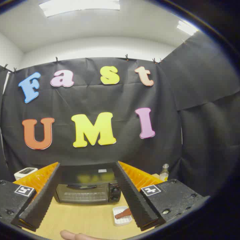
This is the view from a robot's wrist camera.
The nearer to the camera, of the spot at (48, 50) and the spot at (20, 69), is the spot at (20, 69).
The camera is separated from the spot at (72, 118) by 0.800 metres.
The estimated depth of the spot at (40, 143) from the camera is 0.663 metres.
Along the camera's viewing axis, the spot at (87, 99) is 0.865 metres out.
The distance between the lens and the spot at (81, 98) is 0.847 metres.
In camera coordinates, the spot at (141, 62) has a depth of 1.125 metres.
